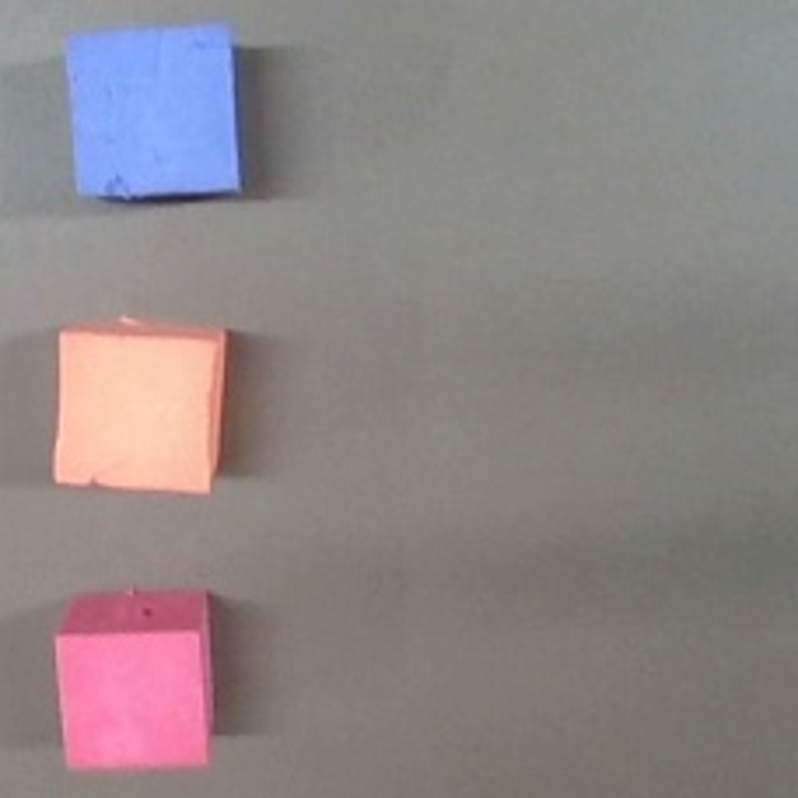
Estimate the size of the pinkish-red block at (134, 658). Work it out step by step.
True size ≈ 7.5 cm
Edges: (134, 593), (134, 768)
Size in pixels = 768 - 593 = 175 px
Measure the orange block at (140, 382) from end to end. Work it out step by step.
True size ≈ 6.4 cm
Edges: (134, 489), (144, 325)
Size in pixels = sqrt((144 - 134)^2 + (489 - 325)^2) = 164 px
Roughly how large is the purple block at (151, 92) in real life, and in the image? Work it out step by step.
True size ≈ 6.0 cm
Edges: (148, 31), (158, 199)
Size in pixels = sqrt((158 - 148)^2 + (199 - 31)^2) = 168 px
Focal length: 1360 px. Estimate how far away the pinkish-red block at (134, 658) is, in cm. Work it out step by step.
Distance = focal length * true size / size in pixels = 1360 * 7.5 / 175 = 58.3 cm
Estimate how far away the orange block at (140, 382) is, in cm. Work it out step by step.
Distance = focal length * true size / size in pixels = 1360 * 6.4 / 164 = 53.1 cm
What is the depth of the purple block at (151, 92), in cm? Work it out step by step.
Distance = focal length * true size / size in pixels = 1360 * 6.0 / 168 = 48.6 cm
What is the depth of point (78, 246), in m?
0.574
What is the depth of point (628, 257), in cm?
56.7
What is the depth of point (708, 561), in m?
0.598
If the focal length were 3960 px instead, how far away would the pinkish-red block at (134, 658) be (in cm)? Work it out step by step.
Distance = focal length * true size / size in pixels = 3960 * 7.5 / 175 = 169.7 cm
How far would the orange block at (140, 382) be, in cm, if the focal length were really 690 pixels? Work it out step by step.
Distance = focal length * true size / size in pixels = 690 * 6.4 / 164 = 26.9 cm
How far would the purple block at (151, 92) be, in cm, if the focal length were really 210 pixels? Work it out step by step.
Distance = focal length * true size / size in pixels = 210 * 6.0 / 168 = 7.5 cm
